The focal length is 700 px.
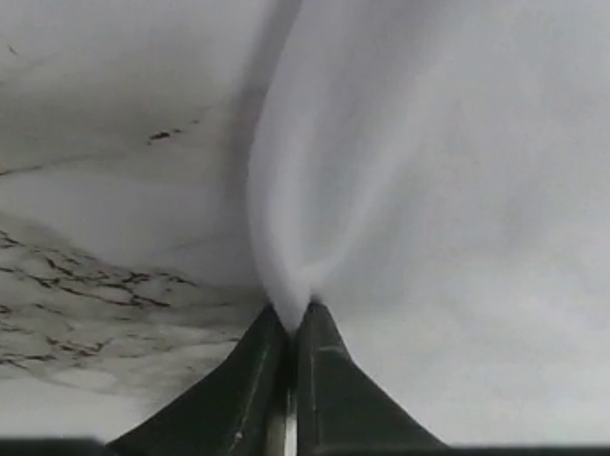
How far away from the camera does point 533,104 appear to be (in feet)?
0.39

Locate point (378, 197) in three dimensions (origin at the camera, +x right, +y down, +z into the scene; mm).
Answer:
(13, -6, 127)

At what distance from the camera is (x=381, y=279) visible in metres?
0.14

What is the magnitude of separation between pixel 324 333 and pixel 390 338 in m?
0.04

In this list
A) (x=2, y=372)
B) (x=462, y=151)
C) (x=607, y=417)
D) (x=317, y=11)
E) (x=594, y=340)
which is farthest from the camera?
(x=607, y=417)

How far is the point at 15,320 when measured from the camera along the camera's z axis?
138 mm

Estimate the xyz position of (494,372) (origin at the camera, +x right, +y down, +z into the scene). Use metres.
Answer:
(0.048, 0.037, 0.175)

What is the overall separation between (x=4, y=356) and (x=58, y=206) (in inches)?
1.72

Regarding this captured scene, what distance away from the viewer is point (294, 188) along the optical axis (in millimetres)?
123

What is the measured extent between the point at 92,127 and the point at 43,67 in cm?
1.2

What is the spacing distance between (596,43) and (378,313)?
0.07 metres

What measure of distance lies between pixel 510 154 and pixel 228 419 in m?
0.07

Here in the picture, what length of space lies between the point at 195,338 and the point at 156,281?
0.02 m

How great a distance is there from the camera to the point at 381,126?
116mm

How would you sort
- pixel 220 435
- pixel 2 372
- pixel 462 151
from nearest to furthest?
pixel 220 435
pixel 462 151
pixel 2 372

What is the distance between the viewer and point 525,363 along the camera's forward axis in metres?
0.17

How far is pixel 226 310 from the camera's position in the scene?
0.476ft

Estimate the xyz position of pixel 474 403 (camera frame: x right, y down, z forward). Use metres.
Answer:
(0.045, 0.046, 0.183)

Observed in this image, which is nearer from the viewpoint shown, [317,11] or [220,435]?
[220,435]

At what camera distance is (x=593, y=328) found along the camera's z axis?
16.7 cm

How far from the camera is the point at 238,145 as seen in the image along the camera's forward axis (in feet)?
0.38

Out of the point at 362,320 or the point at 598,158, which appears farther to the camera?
the point at 362,320

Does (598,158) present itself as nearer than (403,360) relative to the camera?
Yes
